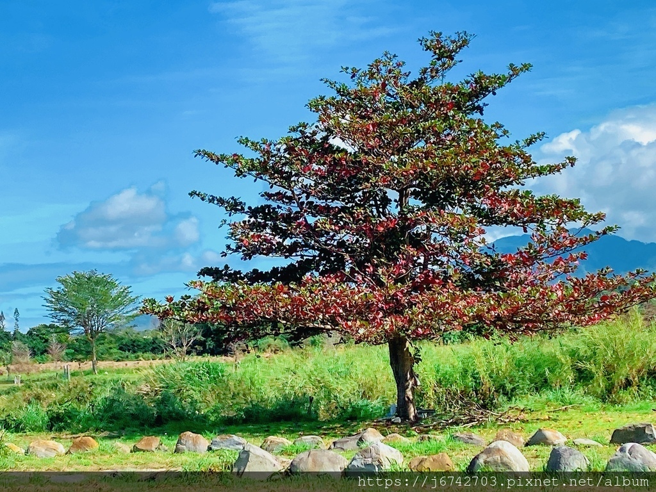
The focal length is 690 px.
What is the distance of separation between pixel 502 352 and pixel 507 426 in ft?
12.3

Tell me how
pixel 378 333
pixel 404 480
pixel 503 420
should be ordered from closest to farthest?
pixel 404 480 < pixel 378 333 < pixel 503 420

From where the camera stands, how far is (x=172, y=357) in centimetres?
1809

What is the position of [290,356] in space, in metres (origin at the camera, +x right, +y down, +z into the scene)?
(-0.89, 2.62, 16.38)

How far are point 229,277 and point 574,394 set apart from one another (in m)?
6.40

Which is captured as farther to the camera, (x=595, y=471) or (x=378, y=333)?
(x=378, y=333)

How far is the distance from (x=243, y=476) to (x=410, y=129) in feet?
18.0

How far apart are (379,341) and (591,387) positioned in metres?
5.42

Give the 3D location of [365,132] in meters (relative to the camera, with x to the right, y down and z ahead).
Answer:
(0.54, -1.62, 9.94)

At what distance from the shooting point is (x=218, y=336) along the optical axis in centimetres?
1071

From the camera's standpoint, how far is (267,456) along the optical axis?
22.1 ft

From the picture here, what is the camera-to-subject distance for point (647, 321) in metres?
15.2

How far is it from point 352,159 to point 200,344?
158 inches

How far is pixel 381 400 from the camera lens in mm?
12922

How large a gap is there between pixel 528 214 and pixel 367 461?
4.85 m

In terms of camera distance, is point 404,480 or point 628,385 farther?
point 628,385

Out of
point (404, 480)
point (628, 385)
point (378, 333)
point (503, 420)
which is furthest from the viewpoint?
point (628, 385)

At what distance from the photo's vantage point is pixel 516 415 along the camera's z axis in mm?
10766

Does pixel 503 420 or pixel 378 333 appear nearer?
pixel 378 333

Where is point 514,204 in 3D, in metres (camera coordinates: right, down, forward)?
(2.67, -0.60, 9.91)

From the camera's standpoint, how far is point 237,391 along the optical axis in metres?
12.8

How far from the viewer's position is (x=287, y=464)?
7.03 m

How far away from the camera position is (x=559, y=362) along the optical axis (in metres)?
13.0
